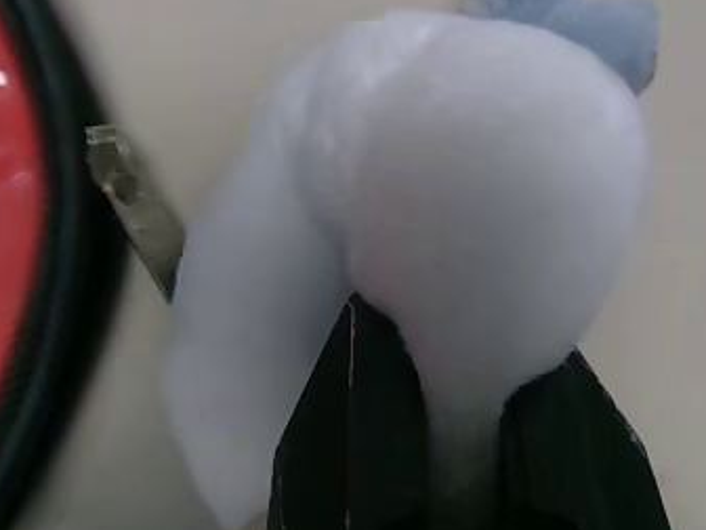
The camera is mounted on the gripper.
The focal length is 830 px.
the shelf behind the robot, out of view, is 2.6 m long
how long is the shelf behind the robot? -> the shelf behind the robot is 2.6 m long.
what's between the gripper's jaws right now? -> a soft white fluffy thing
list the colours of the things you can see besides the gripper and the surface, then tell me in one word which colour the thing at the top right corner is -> blue
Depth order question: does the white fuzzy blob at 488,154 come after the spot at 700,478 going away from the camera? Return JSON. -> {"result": false}
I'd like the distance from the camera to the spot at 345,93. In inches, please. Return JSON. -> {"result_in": 4.6}
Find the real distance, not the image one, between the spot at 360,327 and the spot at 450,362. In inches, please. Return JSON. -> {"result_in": 0.5}
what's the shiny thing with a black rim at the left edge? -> a red object, only partly visible
